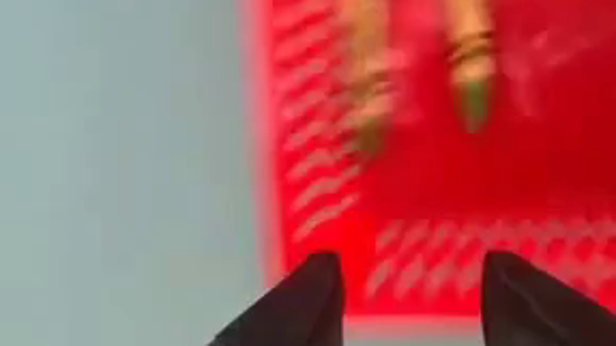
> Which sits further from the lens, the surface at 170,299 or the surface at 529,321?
surface at 170,299
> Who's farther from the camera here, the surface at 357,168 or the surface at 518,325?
surface at 357,168
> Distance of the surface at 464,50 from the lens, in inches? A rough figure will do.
7
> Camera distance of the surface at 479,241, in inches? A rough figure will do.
7
